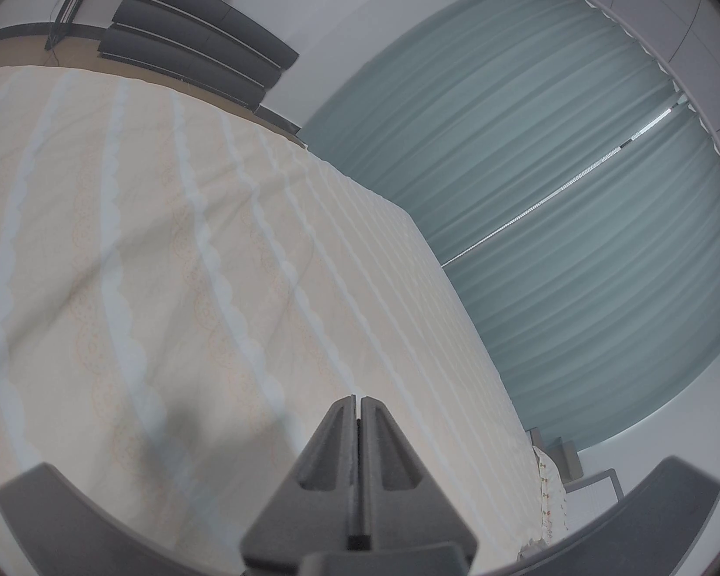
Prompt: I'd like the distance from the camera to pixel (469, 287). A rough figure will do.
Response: approx. 128 cm

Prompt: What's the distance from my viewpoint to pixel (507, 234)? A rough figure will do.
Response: approx. 115 cm

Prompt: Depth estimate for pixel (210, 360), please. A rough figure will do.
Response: approx. 13 cm

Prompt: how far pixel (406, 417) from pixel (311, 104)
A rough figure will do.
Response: approx. 223 cm

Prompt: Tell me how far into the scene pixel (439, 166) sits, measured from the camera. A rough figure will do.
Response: approx. 128 cm

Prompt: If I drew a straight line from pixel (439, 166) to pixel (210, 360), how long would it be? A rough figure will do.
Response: approx. 153 cm

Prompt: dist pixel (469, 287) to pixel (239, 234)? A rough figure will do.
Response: approx. 134 cm

